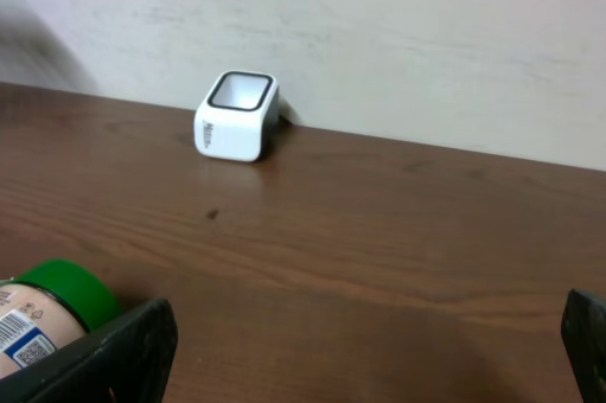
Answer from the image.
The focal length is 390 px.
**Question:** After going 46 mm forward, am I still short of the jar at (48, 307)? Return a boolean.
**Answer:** true

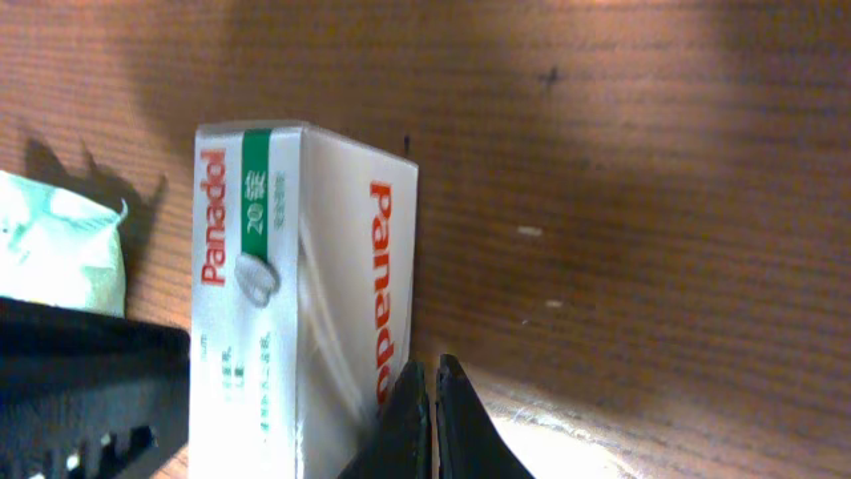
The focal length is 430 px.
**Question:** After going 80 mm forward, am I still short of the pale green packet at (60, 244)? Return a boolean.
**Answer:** false

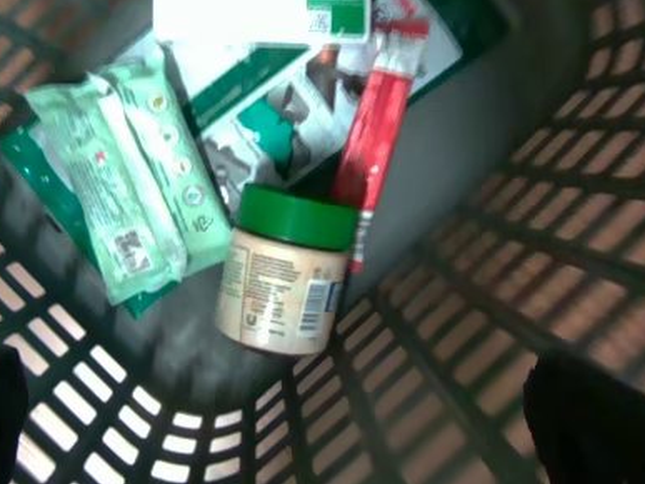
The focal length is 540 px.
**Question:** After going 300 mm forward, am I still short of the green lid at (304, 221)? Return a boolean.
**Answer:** false

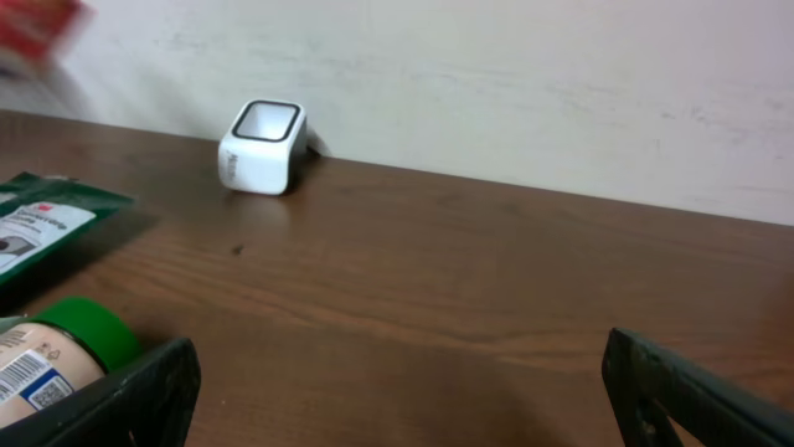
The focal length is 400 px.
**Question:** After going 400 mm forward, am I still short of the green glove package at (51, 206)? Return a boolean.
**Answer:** false

